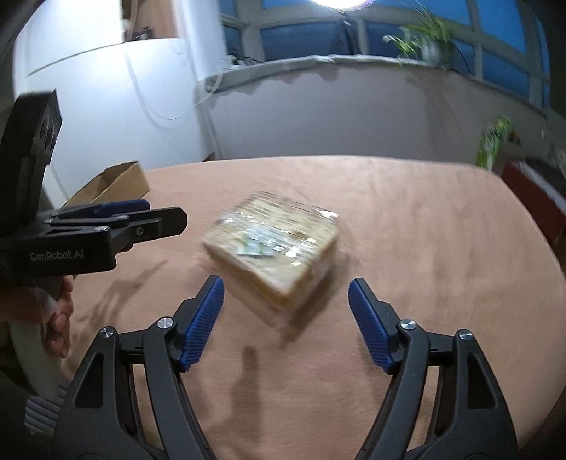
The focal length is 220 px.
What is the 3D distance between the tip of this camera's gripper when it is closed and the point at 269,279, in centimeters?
1.6

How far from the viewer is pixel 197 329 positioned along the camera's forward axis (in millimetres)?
75

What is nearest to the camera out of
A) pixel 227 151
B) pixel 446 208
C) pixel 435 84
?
pixel 446 208

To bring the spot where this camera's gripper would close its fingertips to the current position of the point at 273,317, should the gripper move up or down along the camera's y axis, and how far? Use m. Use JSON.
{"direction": "down", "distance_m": 0.033}

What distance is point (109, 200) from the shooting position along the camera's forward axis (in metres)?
0.272

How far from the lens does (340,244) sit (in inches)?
7.91

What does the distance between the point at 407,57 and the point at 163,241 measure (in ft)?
2.561

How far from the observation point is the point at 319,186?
28.3 centimetres

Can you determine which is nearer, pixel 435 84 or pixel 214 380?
pixel 214 380

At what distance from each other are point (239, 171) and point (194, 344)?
0.315 m

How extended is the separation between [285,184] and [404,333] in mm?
257

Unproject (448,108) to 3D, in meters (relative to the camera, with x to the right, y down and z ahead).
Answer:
(0.582, -0.405, 0.519)

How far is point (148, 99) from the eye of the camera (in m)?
0.481

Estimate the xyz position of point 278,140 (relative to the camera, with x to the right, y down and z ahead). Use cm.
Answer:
(-1.8, -30.9, 77.0)

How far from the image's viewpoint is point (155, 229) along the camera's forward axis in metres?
0.119

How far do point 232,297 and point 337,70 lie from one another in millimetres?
713

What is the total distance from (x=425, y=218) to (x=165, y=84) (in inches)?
30.48

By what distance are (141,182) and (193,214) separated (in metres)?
0.177

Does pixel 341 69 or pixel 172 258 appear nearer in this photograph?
pixel 172 258

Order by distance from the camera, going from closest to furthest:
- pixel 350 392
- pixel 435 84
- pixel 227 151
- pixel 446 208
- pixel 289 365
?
pixel 350 392 < pixel 289 365 < pixel 446 208 < pixel 435 84 < pixel 227 151

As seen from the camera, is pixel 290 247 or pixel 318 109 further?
pixel 318 109

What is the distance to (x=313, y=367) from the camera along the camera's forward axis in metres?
0.118

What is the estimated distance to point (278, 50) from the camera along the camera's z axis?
113.0cm

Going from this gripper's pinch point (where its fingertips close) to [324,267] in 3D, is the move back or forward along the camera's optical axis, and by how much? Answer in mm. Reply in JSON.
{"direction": "forward", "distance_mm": 34}

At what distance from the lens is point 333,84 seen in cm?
59.6

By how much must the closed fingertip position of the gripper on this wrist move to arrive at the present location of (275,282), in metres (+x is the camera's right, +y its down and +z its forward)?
(-0.006, 0.002, 0.010)

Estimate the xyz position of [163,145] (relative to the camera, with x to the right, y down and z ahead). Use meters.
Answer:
(-0.382, -0.249, 0.590)
